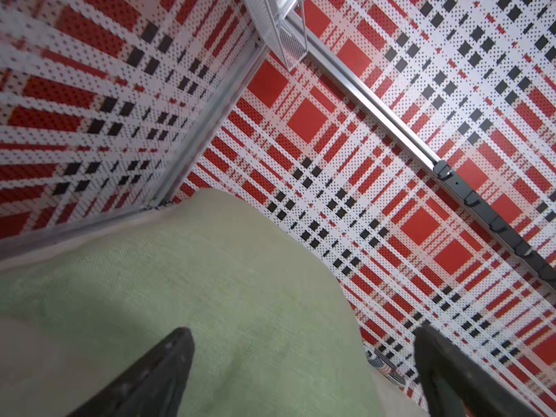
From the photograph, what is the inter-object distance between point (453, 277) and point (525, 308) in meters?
0.20

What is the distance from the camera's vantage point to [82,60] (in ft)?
0.87

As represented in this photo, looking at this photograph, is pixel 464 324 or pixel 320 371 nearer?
pixel 320 371

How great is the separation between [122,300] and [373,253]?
1.746ft

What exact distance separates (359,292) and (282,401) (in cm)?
44.7

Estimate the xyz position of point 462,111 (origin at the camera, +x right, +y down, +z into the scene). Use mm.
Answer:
(401, -196, 465)

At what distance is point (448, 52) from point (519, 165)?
28.3 centimetres

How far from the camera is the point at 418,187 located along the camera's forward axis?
1.710ft

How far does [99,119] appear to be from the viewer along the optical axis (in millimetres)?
337

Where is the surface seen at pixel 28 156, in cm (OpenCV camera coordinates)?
(-28.1, -5.6, 29.8)

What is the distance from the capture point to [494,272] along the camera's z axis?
53.2 cm

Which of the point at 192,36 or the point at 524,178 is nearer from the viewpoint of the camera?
the point at 192,36

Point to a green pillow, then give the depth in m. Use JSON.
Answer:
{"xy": [218, 288], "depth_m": 0.254}

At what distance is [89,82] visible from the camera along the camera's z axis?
0.29 meters

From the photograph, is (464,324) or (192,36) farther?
(464,324)

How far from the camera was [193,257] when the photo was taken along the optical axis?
0.26m

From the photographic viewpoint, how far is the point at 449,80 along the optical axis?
1.504 ft

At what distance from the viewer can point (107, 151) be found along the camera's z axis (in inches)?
15.39
